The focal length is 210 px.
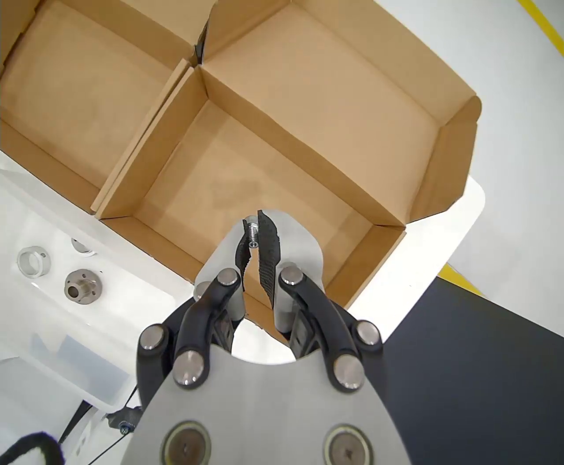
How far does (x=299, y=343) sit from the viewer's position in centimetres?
8.4

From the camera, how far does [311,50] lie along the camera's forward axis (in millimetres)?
282

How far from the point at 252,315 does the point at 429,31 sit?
1445mm

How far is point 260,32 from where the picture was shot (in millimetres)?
263

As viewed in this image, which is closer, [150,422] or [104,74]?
[150,422]

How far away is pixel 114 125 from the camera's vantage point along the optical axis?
0.295m

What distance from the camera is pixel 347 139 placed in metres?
0.258

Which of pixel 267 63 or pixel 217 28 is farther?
pixel 267 63

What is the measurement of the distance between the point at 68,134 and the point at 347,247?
0.446 metres

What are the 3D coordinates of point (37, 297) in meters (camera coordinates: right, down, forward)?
(-0.385, 0.118, 0.328)

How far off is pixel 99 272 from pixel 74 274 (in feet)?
0.117

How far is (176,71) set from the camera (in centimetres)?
23.0

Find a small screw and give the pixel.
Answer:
(252, 232)

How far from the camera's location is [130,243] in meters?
0.252

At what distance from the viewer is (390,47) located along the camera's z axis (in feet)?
0.966

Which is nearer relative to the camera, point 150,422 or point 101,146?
point 150,422

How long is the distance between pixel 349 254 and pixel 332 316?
0.895 ft

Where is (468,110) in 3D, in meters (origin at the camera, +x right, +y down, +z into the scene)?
(0.300, -0.175, 0.291)
